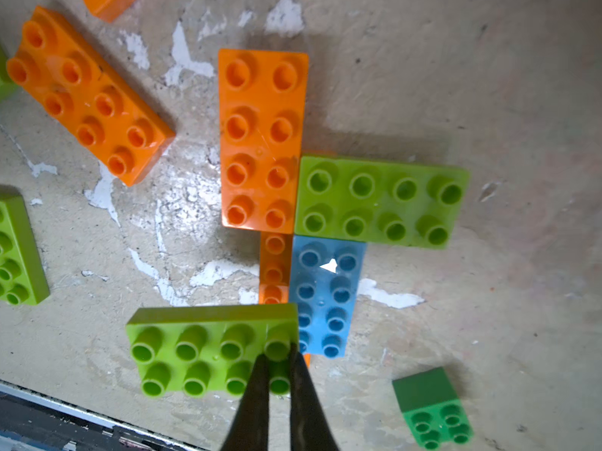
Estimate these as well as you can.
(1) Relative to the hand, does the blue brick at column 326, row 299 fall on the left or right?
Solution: Right.
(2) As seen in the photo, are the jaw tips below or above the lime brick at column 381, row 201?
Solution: Below.
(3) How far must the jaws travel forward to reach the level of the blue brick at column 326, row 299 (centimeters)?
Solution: 3.1 cm.
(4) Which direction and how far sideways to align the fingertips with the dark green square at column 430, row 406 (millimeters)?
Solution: Right by 85 mm.
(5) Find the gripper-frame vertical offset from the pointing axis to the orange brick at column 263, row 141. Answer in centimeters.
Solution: Up by 7.0 cm.
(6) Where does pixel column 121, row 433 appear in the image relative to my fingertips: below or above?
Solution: Below.
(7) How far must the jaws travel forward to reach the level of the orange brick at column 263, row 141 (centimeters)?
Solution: 3.8 cm.
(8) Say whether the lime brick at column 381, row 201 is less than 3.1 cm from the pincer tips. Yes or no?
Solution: No.
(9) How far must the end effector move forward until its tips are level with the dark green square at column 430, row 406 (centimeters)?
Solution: 2.3 cm.
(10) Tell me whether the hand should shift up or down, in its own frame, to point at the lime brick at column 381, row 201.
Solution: Up.
